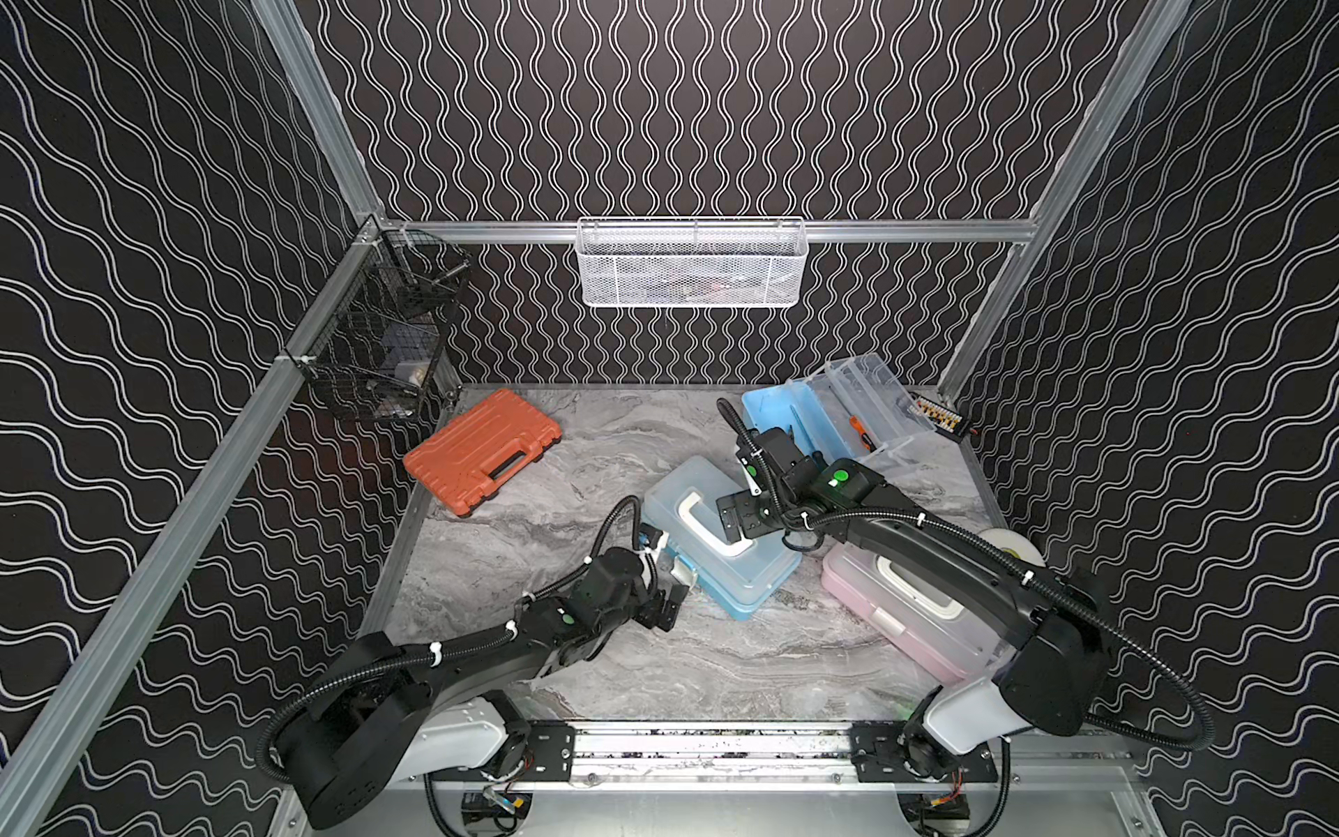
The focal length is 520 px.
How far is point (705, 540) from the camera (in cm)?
83.7
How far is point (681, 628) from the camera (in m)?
0.882
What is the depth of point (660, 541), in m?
0.767
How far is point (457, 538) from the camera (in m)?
0.983
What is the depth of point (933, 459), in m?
1.092
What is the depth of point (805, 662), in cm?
84.6
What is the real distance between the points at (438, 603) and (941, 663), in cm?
81.7
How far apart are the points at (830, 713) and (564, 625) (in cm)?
45.2
